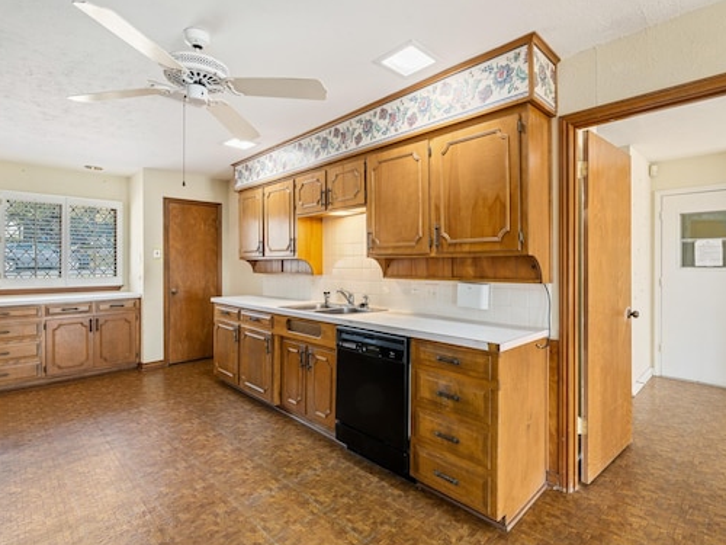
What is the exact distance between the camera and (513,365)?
2089 mm

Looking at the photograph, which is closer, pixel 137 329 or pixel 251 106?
pixel 251 106

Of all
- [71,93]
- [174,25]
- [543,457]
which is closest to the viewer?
[174,25]

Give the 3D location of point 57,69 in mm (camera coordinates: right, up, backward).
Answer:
(-1878, 1251, -2495)

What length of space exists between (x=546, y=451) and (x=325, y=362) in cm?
154

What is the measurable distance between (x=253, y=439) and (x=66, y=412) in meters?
1.92

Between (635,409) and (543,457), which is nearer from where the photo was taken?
(543,457)

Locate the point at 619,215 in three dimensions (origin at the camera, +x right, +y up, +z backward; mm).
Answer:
(1788, 396, -2798)

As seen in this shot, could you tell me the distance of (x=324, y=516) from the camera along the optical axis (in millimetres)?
2126

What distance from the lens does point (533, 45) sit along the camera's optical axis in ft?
6.96

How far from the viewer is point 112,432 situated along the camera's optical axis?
10.5ft

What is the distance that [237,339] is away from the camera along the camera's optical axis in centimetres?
404

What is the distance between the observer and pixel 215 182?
570 centimetres

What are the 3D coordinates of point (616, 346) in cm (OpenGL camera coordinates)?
(173, -50, -275)

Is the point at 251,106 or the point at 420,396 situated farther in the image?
the point at 251,106

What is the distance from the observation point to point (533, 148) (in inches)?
87.9

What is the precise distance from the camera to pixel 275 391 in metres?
3.49

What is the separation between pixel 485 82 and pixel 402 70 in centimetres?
51

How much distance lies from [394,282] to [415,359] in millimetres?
1108

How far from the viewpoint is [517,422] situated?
2.13 m

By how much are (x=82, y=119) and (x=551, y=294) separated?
3.85 meters

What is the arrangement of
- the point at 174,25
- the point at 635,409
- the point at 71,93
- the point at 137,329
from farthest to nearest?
the point at 137,329 → the point at 635,409 → the point at 71,93 → the point at 174,25

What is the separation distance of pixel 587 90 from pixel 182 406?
400 cm
